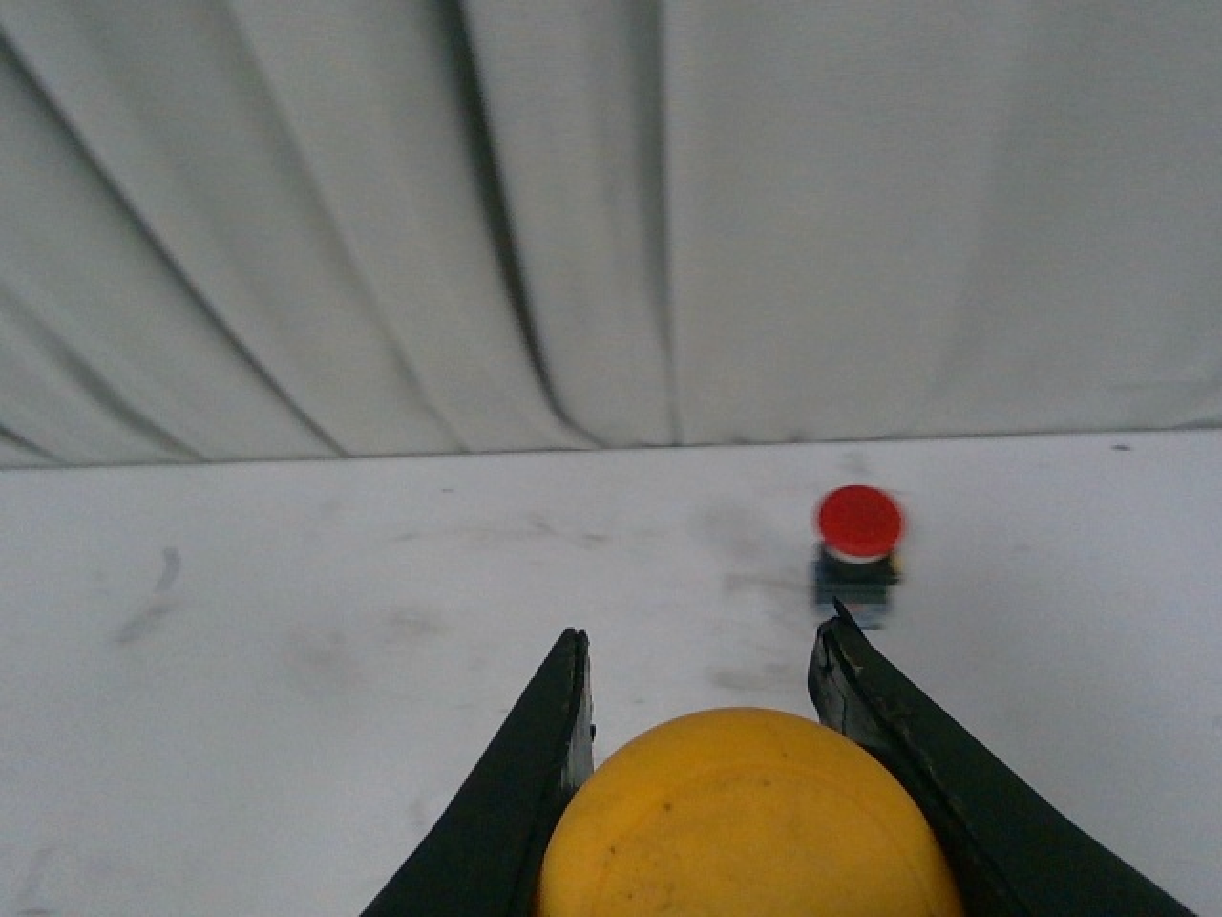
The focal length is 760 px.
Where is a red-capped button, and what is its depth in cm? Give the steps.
Pixel: (860, 520)
Endpoints: (816, 523), (902, 523)
Size in the image = 902 - 816 = 86 px
Actual size ~ 3.6 cm
Distance = focal length * actual size / size in the image = 760 * 3.6 / 86 = 31.8 cm
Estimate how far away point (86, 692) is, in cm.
44.6
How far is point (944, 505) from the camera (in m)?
0.415
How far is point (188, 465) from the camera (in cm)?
52.7
